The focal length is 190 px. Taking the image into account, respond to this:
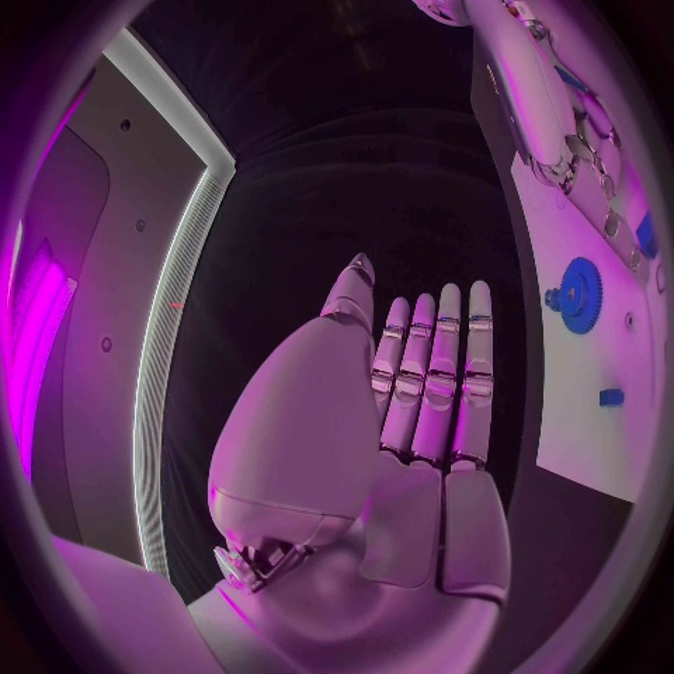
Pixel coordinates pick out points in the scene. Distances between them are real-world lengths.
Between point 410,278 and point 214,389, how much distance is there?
0.875m

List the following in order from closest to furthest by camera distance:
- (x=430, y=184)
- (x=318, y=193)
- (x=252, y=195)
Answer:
1. (x=430, y=184)
2. (x=318, y=193)
3. (x=252, y=195)

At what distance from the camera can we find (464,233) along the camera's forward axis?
1.846 feet

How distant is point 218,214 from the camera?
3.727 feet

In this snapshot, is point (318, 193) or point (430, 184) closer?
point (430, 184)

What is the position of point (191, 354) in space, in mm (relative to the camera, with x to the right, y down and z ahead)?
(-794, 71, 850)

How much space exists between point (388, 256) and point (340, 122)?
39.29 inches

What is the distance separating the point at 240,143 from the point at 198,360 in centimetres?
151.4

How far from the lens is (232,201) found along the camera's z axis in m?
1.110

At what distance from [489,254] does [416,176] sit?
1.348 ft

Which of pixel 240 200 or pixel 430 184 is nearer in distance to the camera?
pixel 430 184

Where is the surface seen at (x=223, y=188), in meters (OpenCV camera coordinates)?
(-0.923, -0.954, 1.192)

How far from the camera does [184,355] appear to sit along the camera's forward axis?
87.2 cm

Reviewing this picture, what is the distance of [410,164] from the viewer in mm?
705

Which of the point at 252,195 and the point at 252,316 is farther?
the point at 252,195

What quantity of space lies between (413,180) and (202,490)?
4.791ft

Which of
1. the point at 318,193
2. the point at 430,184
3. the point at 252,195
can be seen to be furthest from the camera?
the point at 252,195

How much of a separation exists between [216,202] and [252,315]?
1005 millimetres

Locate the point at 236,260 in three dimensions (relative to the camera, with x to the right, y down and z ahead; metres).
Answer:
(-0.541, -0.327, 0.895)

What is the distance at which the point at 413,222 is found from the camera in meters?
0.631

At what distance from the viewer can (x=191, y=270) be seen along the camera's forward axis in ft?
3.318

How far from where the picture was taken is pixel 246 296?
799 mm

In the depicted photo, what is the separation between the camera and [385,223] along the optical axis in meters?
0.664
